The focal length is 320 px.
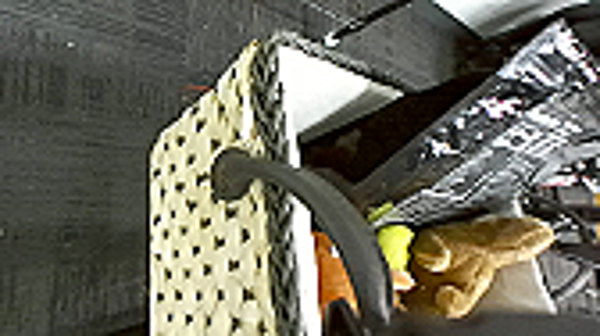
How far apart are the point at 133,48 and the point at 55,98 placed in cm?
13.3

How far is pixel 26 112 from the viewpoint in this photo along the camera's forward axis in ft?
1.286

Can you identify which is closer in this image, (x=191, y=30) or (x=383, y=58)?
(x=191, y=30)

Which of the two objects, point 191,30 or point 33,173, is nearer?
point 33,173

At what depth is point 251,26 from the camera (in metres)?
0.633

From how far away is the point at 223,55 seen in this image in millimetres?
583

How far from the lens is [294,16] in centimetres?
71.2

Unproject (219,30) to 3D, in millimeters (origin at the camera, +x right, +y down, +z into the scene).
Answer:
(-139, -267, 581)

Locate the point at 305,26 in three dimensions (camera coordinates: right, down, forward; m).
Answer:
(0.022, -0.345, 0.735)

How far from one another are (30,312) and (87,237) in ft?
0.333

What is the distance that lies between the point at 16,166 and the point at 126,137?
13.0cm

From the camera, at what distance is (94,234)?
0.430 m

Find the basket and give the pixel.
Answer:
(223, 223)

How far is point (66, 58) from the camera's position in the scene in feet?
1.389

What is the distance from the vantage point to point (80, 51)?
43.4 centimetres

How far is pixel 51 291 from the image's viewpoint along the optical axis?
0.396 meters

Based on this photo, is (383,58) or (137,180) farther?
(383,58)

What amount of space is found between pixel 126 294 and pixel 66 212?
0.140 meters
